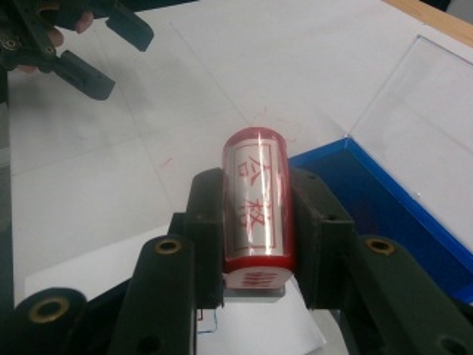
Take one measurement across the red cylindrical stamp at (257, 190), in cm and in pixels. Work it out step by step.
Physical size ~ 4.5 cm
Endpoints: (257, 127), (259, 287)
Size in pixels = sqrt((259 - 257)**2 + (287 - 127)**2) = 160 px
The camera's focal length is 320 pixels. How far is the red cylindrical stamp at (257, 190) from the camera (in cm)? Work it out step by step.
Distance = focal length * physical size / size in pixels = 320 * 4.5 / 160 = 9.0 cm
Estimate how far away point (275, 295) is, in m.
0.093
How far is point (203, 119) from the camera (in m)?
0.296
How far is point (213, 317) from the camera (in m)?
0.181
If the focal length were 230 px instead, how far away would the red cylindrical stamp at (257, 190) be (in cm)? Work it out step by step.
Distance = focal length * physical size / size in pixels = 230 * 4.5 / 160 = 6.5 cm
